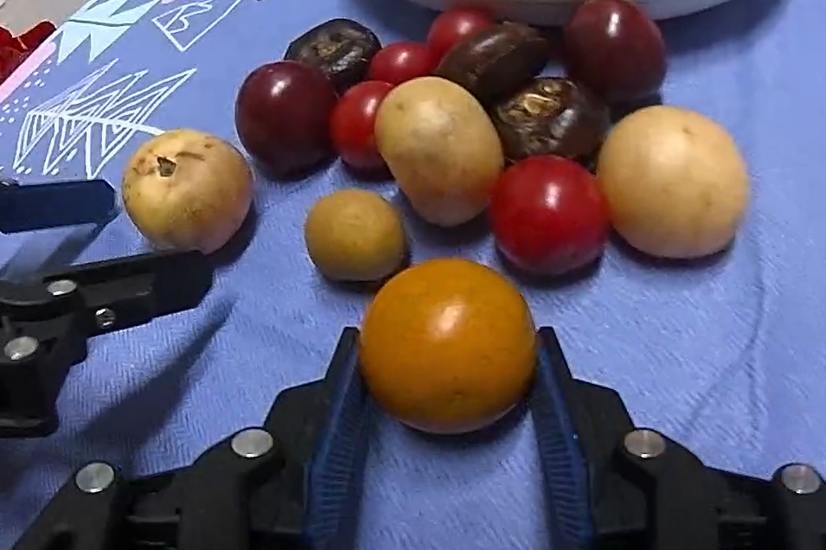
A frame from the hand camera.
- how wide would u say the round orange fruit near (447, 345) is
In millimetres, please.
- ~37 millimetres
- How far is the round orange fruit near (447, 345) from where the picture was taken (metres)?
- ~0.101 metres
